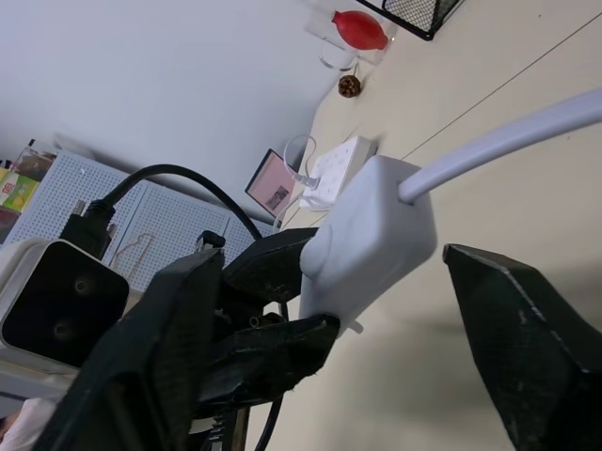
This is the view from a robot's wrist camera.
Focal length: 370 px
Pixel (221, 366) lies at roughly 118 mm from the camera.
Relative to the camera, pixel (374, 146) is deeper than pixel (516, 433) by 407 mm.
The picture puts pixel (169, 331) at a depth of 63 mm.
Straight-line distance, pixel (516, 433) to pixel (169, 331): 69 mm.
Going straight from pixel (374, 146) to pixel (221, 366) covers 409 mm.
